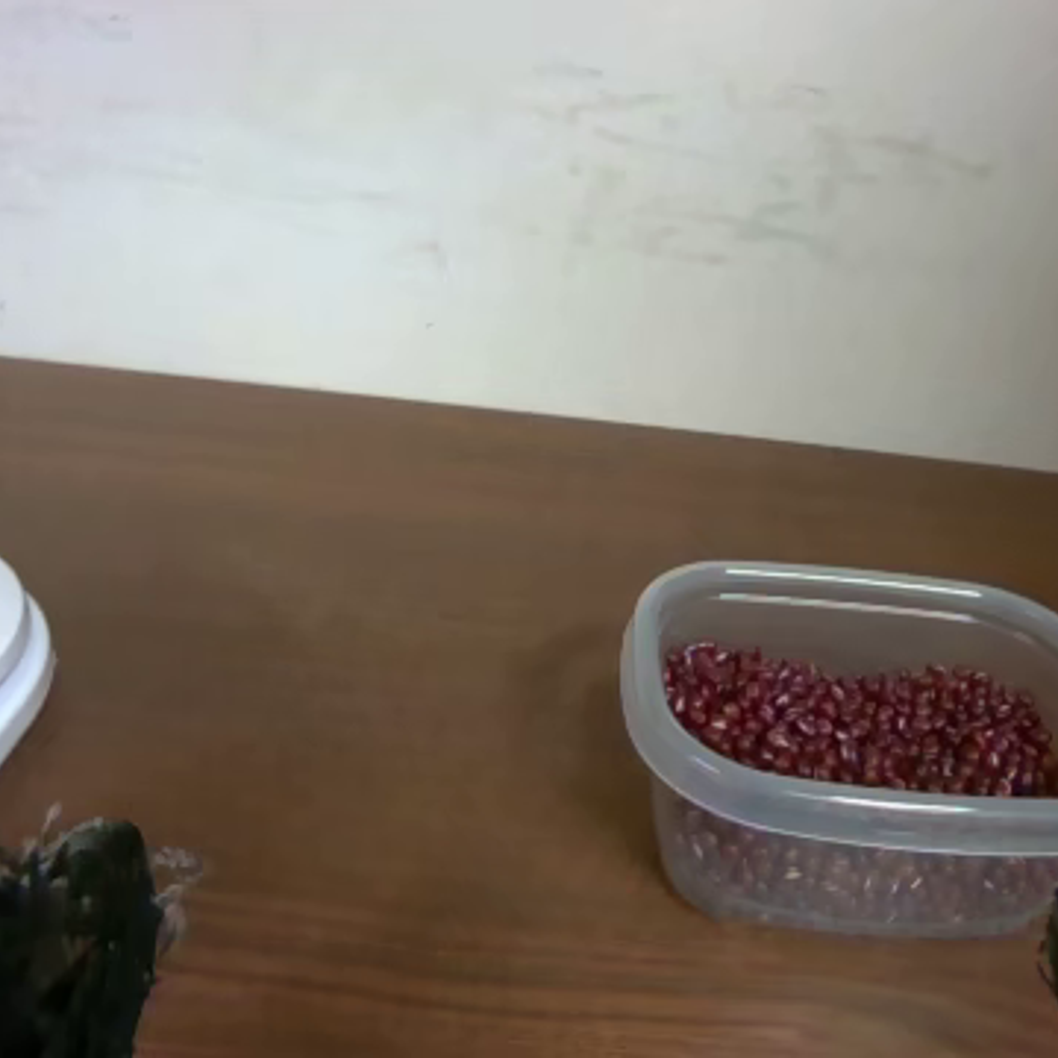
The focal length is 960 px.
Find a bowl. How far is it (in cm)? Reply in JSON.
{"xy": [792, 850], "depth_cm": 26.6}
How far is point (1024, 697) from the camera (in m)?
0.337
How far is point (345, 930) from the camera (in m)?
0.278
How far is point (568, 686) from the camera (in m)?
0.388
